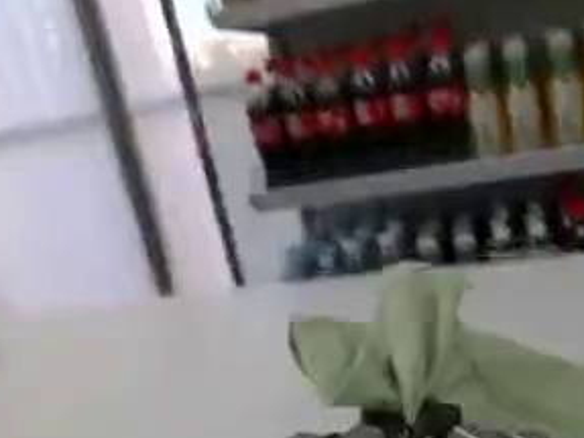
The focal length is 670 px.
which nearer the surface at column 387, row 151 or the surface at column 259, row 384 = surface at column 259, row 384
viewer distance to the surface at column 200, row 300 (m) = 0.64
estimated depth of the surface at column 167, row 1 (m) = 1.25
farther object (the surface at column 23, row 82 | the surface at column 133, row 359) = surface at column 23, row 82
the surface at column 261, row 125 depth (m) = 1.35
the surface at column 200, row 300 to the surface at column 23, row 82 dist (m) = 1.81
